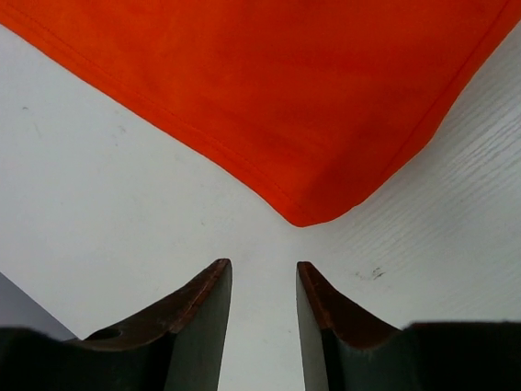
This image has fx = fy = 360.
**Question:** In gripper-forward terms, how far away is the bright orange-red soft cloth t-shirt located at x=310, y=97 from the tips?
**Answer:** approximately 8.2 centimeters

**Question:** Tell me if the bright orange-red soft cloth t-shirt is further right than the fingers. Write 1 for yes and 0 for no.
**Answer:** 1

